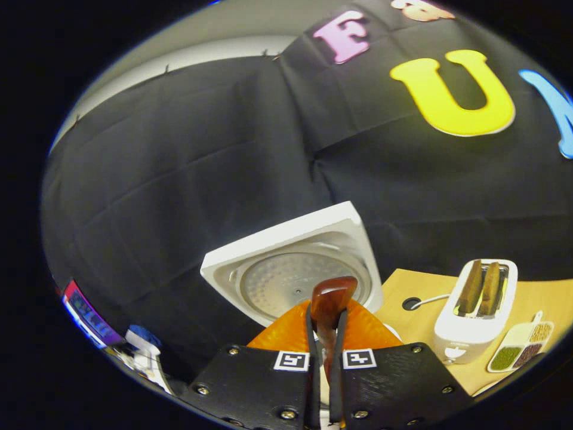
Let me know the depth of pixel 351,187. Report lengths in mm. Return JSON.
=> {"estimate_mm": 665}
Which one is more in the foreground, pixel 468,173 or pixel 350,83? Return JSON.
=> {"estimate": "pixel 468,173"}
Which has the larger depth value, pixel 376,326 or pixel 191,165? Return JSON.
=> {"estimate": "pixel 191,165"}
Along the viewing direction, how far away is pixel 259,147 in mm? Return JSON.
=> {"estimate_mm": 791}
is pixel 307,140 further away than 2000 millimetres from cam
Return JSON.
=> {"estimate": false}
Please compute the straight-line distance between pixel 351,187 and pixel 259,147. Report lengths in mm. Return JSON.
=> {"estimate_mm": 439}
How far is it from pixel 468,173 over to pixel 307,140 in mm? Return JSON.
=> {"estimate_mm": 624}
